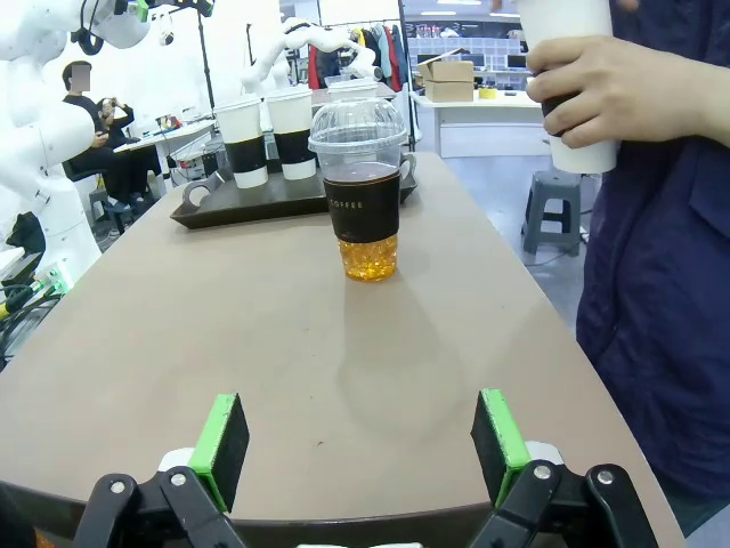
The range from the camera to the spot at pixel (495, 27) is 5014 mm.
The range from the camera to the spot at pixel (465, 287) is 399 mm.
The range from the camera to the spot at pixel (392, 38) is 3655 mm.
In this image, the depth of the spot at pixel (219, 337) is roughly 366 mm.
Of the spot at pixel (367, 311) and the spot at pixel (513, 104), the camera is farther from the spot at pixel (513, 104).
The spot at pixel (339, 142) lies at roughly 337 mm from the camera.
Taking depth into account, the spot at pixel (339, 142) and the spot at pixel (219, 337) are 206 mm apart.
